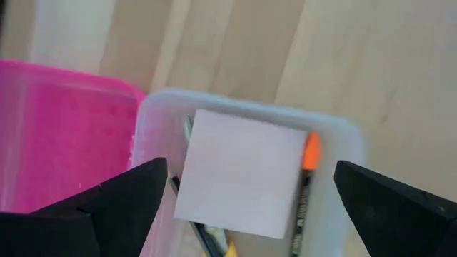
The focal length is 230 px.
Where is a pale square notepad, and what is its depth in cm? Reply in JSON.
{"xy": [243, 171], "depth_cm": 15.6}
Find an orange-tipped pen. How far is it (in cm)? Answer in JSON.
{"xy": [312, 151], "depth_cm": 15.2}
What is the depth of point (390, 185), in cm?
7.6
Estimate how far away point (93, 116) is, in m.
0.184
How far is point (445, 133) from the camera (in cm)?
14.9
